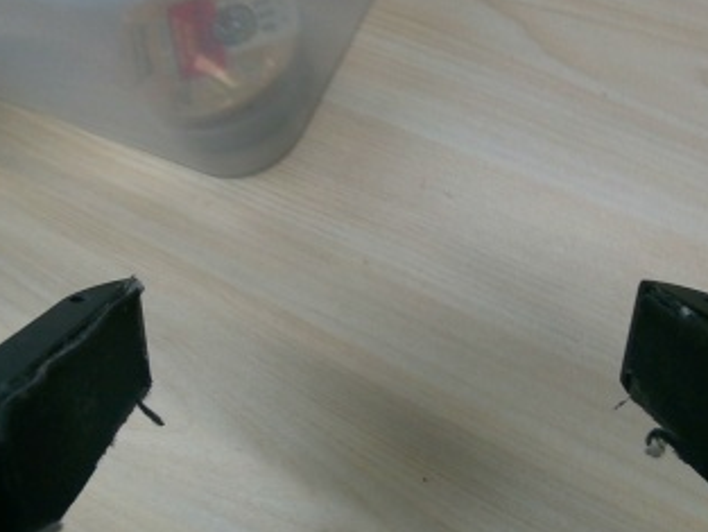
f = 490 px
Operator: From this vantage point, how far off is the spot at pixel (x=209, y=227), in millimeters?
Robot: The camera is 181 mm from the spot at pixel (x=209, y=227).
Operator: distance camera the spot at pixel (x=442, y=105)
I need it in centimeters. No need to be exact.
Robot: Looks like 19 cm.
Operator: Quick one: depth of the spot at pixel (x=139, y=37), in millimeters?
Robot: Maybe 178 mm.
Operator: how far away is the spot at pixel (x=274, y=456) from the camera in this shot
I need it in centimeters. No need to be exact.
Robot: I'd estimate 16 cm.
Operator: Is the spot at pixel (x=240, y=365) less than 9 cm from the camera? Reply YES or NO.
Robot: NO.
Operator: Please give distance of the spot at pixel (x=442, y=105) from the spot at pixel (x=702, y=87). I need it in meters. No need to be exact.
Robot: ~0.09 m
